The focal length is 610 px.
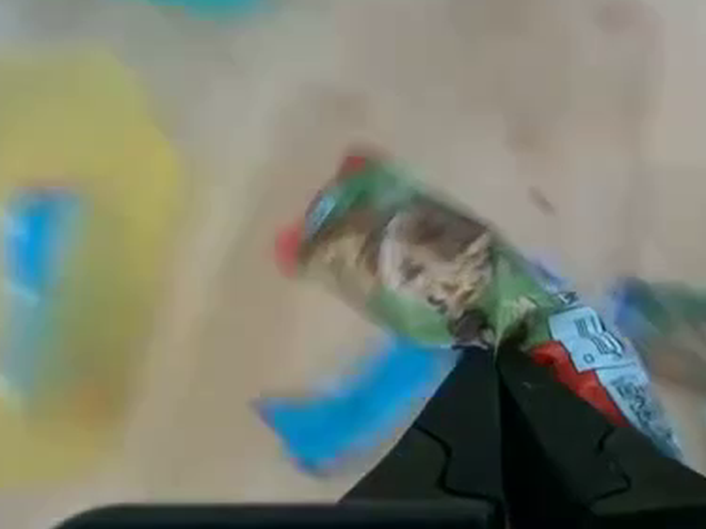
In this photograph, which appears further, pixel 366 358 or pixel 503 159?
pixel 503 159

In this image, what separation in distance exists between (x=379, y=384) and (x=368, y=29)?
0.665ft

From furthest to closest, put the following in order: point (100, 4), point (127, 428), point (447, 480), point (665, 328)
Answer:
point (100, 4), point (127, 428), point (665, 328), point (447, 480)

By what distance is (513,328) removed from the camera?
0.12 meters

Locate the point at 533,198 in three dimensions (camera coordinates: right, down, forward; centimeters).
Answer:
(8.6, -3.1, 28.1)

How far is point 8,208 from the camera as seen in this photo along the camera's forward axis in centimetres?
32.5

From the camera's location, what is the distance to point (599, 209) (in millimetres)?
271

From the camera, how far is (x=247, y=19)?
1.194 feet

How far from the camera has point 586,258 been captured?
26.4 cm

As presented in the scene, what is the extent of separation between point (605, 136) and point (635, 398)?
21.2cm

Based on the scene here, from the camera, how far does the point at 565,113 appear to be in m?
0.29

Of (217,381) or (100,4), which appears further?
(100,4)

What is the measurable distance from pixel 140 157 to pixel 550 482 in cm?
31.7

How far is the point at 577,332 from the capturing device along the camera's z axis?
115 millimetres

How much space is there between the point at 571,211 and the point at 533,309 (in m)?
0.17

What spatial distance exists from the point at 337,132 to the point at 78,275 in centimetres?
14.3

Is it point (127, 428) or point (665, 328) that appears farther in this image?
point (127, 428)

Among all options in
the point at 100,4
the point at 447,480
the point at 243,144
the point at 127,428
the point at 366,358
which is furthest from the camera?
the point at 100,4

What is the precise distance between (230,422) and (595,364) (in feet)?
0.67

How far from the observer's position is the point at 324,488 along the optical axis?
0.847 feet

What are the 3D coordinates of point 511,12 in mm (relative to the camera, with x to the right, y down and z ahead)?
(86, -137, 322)

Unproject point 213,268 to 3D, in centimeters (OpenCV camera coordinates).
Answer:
(-6.7, 0.2, 30.9)

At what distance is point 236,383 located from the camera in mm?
284
